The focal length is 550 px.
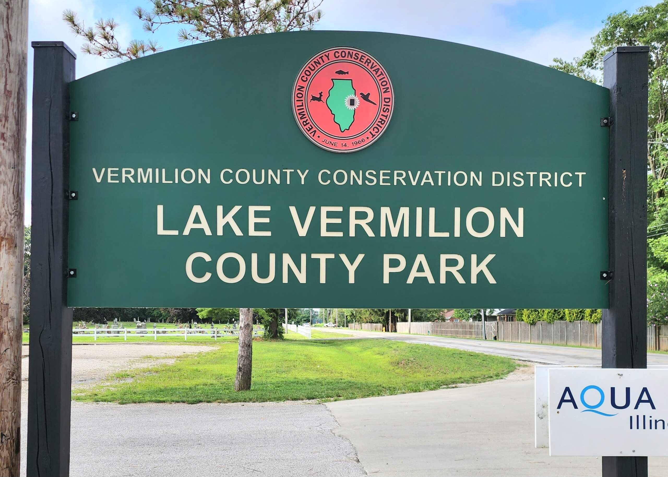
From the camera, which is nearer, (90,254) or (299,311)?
(90,254)

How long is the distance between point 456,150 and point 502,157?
27 cm

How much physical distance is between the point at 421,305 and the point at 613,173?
1.34 m

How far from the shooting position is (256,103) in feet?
10.6

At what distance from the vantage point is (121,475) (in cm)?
572

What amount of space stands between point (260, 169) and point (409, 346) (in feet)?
78.9

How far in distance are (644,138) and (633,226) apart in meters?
0.52

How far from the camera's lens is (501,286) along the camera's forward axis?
317 cm

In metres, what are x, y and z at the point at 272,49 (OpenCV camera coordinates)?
(-0.36, -1.12, 3.25)

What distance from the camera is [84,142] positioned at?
3.17m

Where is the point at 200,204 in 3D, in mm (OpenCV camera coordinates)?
(-776, -199, 3180)

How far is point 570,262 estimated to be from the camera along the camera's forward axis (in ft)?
10.4

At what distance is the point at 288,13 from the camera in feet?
39.1

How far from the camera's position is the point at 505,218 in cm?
320

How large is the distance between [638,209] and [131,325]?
68752 millimetres

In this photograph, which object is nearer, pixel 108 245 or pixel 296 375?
pixel 108 245

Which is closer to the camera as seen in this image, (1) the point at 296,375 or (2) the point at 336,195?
(2) the point at 336,195

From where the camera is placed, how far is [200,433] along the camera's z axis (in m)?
7.85

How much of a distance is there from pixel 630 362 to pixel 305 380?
37.2 feet

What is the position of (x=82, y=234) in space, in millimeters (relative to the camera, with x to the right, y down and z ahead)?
(-1432, -22, 3127)

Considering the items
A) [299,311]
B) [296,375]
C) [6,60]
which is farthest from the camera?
[299,311]

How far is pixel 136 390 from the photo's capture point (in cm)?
1253

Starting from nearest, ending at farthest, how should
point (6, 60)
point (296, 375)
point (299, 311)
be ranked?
1. point (6, 60)
2. point (296, 375)
3. point (299, 311)
